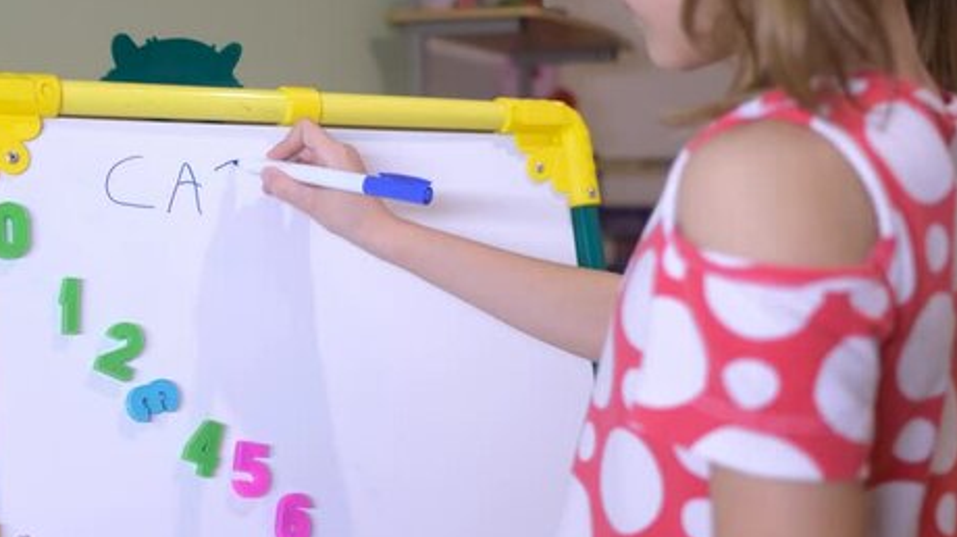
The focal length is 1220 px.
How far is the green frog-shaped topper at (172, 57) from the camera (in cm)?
107.0
